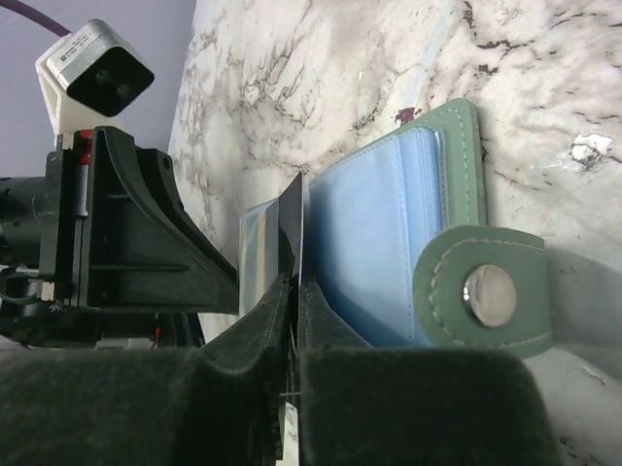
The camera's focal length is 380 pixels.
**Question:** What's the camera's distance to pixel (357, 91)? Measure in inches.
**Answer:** ~6.3 in

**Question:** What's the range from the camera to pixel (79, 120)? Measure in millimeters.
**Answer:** ~221 mm

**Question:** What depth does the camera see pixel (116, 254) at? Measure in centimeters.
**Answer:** ~20.9 cm

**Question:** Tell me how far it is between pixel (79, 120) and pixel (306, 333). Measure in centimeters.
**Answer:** ~21.0 cm

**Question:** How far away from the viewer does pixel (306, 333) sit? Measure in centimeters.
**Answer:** ~9.0 cm

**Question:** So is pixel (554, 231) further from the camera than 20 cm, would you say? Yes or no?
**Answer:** no

